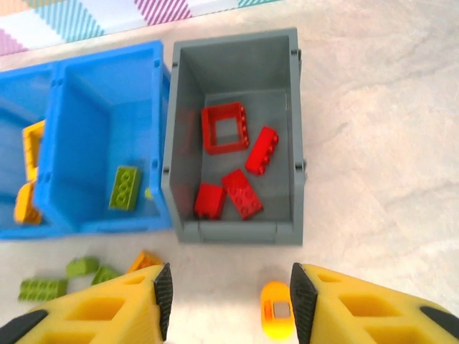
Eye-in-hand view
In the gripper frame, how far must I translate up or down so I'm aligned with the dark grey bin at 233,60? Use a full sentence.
In the end effector's frame, the dark grey bin at 233,60's up/down displacement from the approach line is 4.2cm up.
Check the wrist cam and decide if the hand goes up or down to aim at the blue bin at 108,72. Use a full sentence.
As shown by the wrist cam, the gripper reaches the blue bin at 108,72 in aim by moving up.
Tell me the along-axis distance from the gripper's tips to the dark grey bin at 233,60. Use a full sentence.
Along the gripper's pointing direction, the dark grey bin at 233,60 lies ahead of the fingertips by 32.9cm.
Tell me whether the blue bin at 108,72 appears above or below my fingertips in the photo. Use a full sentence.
In the photo, the blue bin at 108,72 is above the fingertips.
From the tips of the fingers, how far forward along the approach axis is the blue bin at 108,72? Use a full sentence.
Counting only the direction the gripper points, the blue bin at 108,72 is ahead of the jaw tips by 35.6cm.
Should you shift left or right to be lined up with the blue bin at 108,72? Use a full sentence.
The lateral correction needed for the blue bin at 108,72 is to the left.
